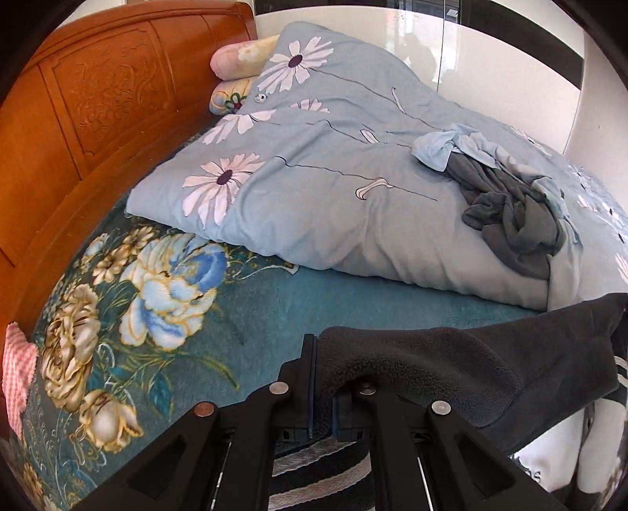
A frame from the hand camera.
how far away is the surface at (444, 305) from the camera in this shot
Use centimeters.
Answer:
25.7cm
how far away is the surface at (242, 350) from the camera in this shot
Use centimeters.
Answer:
23.6cm
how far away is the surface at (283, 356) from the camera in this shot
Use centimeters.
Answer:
23.2cm
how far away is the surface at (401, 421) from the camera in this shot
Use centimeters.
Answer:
6.1cm
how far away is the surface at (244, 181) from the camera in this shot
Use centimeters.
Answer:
29.1cm
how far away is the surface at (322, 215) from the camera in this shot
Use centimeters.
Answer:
26.6cm
